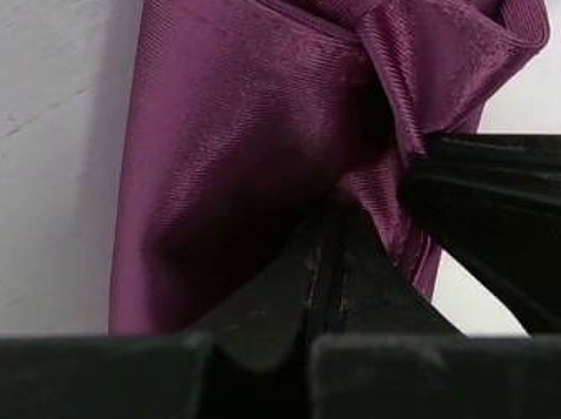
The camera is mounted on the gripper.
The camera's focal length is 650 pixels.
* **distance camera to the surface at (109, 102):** 0.116m
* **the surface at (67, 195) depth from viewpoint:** 0.120m
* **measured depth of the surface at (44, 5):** 0.103m
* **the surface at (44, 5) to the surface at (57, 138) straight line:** 0.023m
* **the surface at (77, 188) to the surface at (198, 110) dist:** 0.027m
